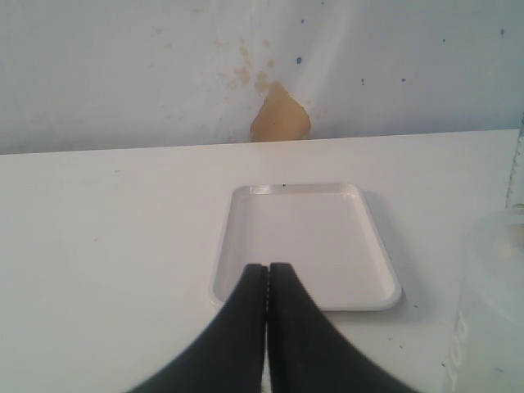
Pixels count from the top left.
Operator: What lateral correction lines the TCP up with the tray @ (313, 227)? A rough figure will do. Say it as you would aloud.
Robot: Right six centimetres.
Operator: Could you estimate how far the tray is from the camera? A rough figure will do. Say it as you would aloud.
Robot: Forty-eight centimetres.
